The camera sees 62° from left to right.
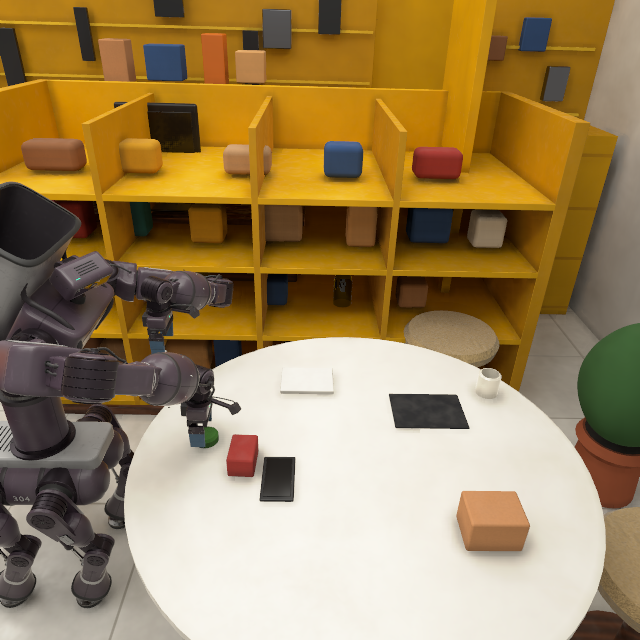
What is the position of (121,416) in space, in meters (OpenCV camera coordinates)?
(-1.037, 0.504, 2.753)

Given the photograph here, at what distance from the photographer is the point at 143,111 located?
272.1 centimetres

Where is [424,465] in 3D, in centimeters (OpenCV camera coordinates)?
(28.1, 39.2, 141.9)

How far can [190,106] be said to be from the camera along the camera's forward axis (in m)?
2.785

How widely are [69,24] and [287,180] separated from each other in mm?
2062

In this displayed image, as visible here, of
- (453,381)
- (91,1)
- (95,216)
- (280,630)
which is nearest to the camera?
(280,630)

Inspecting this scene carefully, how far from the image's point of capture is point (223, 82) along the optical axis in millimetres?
2971

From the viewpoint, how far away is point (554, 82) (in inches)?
116.34

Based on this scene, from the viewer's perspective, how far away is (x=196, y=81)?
3.524m

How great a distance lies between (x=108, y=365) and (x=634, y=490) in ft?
7.542

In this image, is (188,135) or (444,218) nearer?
(444,218)

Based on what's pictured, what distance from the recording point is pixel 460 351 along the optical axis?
2419 millimetres

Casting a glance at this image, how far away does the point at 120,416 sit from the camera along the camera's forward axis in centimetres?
275.3

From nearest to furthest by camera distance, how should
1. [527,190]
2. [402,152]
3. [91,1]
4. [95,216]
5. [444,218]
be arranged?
1. [402,152]
2. [527,190]
3. [444,218]
4. [95,216]
5. [91,1]

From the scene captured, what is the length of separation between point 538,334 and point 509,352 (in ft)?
3.294

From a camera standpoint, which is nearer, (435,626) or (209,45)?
(435,626)

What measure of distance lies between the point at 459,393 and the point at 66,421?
129.3 cm

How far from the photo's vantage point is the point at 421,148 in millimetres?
2482

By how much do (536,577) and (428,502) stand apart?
0.281 meters

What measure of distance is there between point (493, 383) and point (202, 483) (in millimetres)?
920

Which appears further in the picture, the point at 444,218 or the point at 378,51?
the point at 378,51

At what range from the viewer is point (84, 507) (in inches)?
88.33

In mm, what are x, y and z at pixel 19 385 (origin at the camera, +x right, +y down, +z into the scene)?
(-608, 133, 1067)
